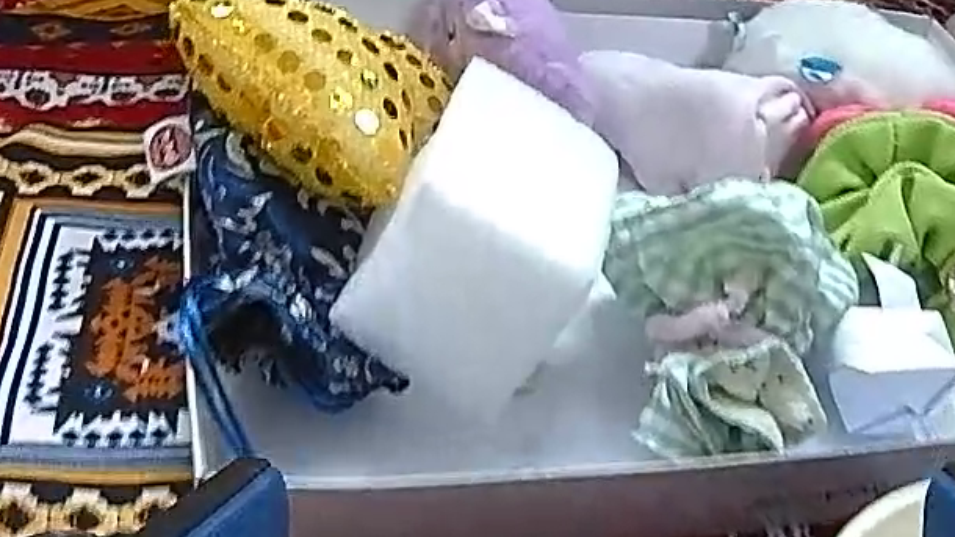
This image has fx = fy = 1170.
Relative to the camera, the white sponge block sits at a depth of 262 millimeters.
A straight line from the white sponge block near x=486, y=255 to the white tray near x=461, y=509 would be 57 millimeters long.
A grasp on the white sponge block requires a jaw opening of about 48 millimeters.
